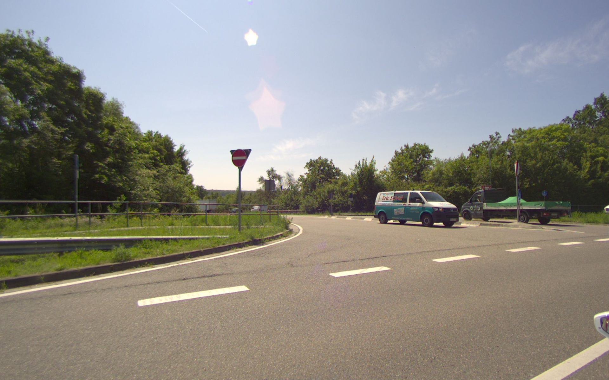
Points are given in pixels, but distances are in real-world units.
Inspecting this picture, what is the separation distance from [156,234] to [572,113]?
5671cm

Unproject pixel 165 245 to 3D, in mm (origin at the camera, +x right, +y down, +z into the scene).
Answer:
(-3392, 1222, 7512)

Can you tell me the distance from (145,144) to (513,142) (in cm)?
4255

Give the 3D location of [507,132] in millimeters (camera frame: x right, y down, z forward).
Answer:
(28561, -8156, 44360)

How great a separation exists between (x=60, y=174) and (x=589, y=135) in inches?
2244

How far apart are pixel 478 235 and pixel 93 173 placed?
2316 centimetres

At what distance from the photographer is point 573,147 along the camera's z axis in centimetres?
3996

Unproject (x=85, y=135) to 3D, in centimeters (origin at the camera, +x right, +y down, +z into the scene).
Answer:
(-1641, -408, 2315)

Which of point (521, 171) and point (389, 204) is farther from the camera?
point (521, 171)

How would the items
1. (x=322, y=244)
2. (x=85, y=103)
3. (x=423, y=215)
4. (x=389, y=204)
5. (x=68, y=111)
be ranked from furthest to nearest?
(x=85, y=103) → (x=68, y=111) → (x=389, y=204) → (x=423, y=215) → (x=322, y=244)

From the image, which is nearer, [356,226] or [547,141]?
[356,226]

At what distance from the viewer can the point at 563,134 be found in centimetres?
4652

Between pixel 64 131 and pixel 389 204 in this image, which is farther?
pixel 64 131

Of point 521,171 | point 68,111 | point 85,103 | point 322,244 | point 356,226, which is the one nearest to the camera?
point 322,244

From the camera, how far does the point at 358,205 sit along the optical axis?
43763 millimetres

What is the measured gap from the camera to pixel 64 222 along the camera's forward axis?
13004 mm

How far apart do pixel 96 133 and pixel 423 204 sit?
75.5 feet

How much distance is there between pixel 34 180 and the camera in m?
18.9

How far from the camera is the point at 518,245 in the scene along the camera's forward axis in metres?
9.00

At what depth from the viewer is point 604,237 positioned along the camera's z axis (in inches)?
436

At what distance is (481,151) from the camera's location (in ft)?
145

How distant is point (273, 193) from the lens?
69.7 metres

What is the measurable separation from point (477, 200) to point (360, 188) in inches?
794
